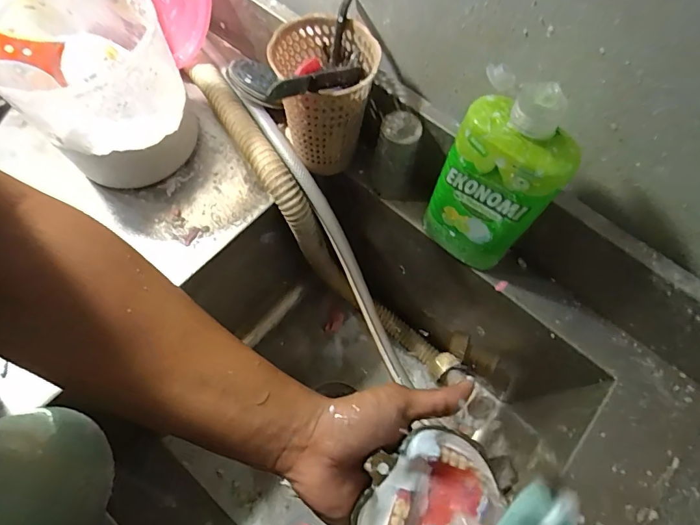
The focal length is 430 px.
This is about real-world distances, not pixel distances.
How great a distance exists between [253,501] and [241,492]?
2.2cm

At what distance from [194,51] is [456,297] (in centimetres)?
45.8

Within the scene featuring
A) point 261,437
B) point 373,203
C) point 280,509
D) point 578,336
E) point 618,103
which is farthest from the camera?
point 280,509

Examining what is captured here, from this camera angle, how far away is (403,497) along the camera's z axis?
29.4 centimetres

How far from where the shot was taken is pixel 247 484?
2.103ft

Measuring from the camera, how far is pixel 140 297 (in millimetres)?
280

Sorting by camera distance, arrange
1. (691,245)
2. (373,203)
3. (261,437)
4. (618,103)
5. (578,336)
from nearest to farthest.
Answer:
(261,437), (618,103), (691,245), (578,336), (373,203)

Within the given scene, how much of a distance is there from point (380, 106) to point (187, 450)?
55.8 cm

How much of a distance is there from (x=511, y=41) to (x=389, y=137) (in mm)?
132

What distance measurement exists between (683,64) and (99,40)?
19.38 inches

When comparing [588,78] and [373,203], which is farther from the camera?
[373,203]

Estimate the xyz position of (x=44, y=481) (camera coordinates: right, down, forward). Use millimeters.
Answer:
(-231, 165, 327)

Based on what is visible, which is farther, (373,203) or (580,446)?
(373,203)

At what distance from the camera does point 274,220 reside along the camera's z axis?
520 millimetres

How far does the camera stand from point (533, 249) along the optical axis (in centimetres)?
45.6

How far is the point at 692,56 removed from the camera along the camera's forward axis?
11.11 inches

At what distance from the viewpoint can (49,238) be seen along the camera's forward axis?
0.865 ft

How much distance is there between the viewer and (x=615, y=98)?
0.330 meters

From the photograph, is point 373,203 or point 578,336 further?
point 373,203

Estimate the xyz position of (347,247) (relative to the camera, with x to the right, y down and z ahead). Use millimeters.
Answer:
(-3, -18, 533)

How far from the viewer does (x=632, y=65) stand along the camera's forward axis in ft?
1.012

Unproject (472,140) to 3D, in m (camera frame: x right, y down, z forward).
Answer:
(0.098, -0.098, 0.346)

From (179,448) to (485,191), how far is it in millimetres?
572
